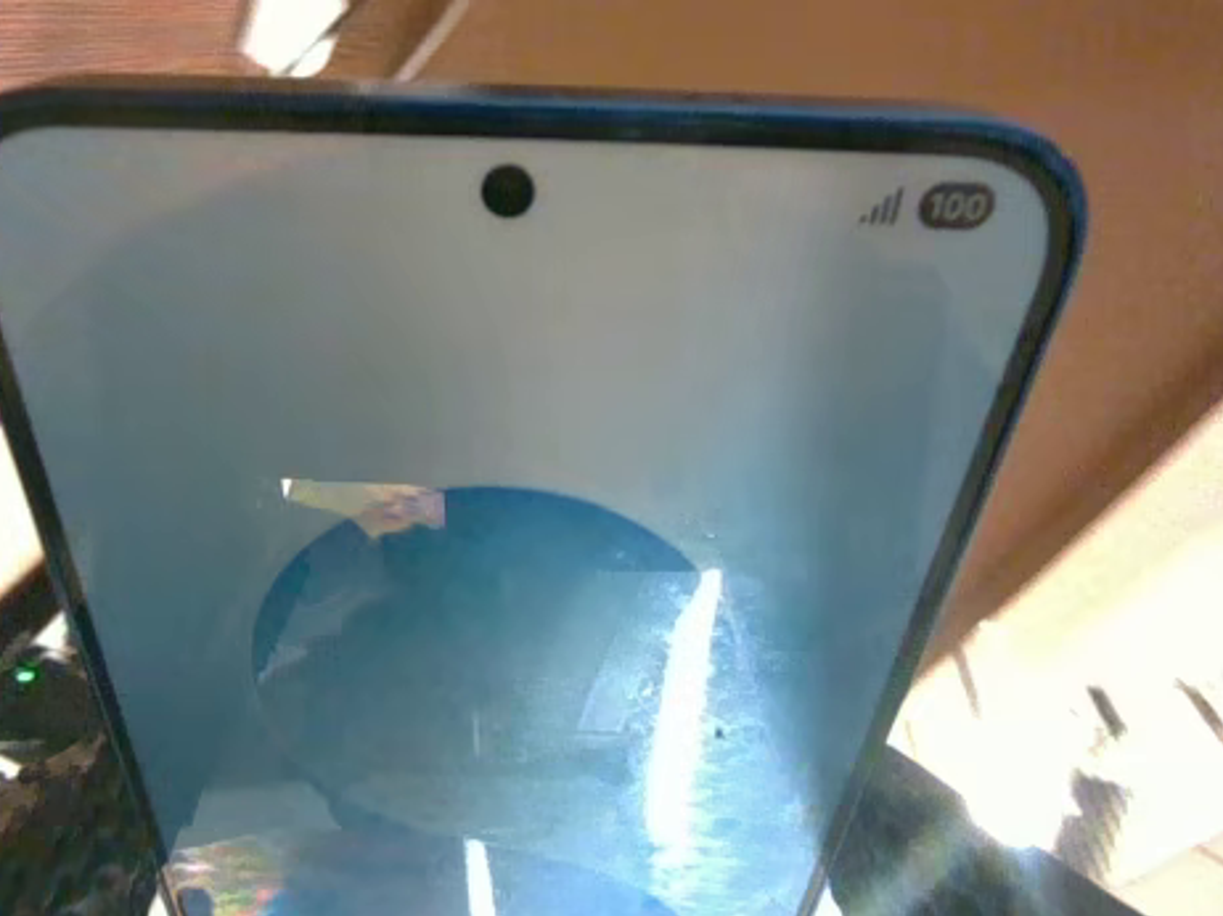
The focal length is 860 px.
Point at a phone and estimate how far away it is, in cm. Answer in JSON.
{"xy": [514, 382], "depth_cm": 6.6}
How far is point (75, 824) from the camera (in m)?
0.075
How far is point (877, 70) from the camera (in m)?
0.722
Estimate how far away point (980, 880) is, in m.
0.067
